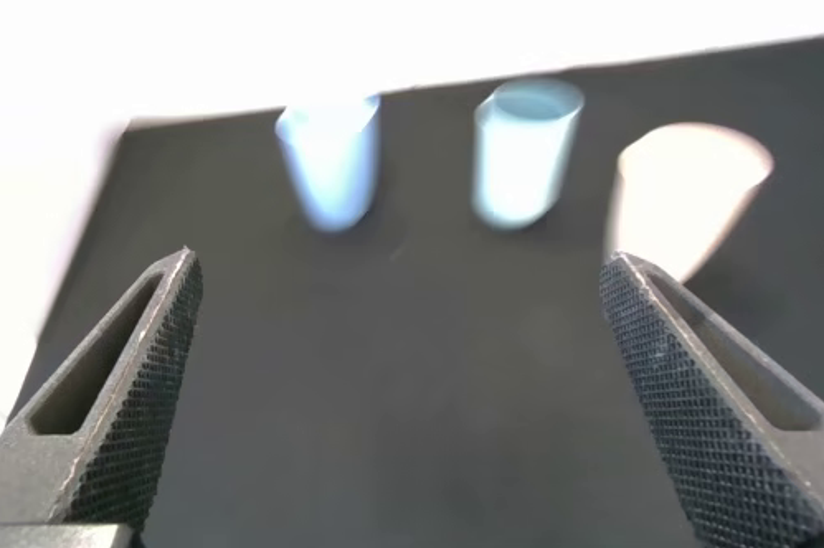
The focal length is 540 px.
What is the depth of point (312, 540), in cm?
31.6
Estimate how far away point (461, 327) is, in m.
0.419
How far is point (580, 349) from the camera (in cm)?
39.2
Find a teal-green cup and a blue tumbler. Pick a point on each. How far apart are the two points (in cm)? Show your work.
Teal-green cup: at (524, 149), depth ~ 41.5 cm
Blue tumbler: at (327, 157), depth ~ 45.0 cm
Gap across the image ~ 15.5 cm
Depth gap = 45.0 - 41.5 = 3.5 cm
Straight-line distance = sqrt(gap across the image**2 + depth gap**2) = sqrt(15.5**2 + 3.5**2) = 15.9 cm
